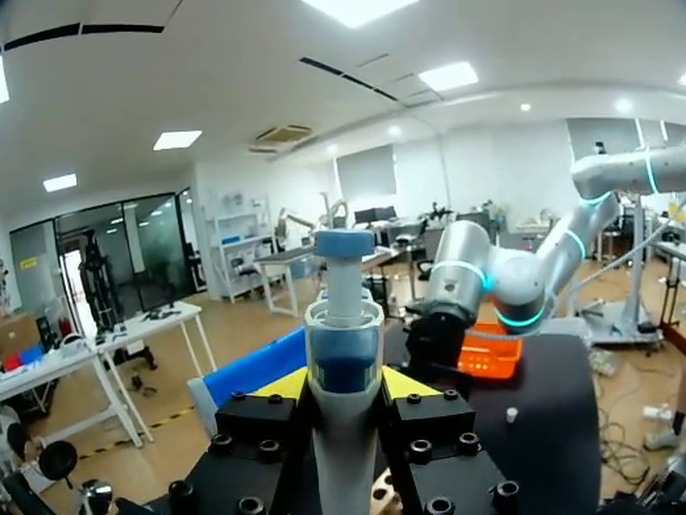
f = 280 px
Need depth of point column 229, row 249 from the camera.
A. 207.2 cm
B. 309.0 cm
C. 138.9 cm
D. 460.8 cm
D.
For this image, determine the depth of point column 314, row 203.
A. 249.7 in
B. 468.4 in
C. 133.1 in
A.
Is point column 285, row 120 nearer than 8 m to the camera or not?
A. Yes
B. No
A.
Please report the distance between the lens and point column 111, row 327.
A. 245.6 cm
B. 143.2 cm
B.
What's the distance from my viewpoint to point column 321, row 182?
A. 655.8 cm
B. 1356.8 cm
A.
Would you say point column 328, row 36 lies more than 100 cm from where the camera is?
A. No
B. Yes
B.
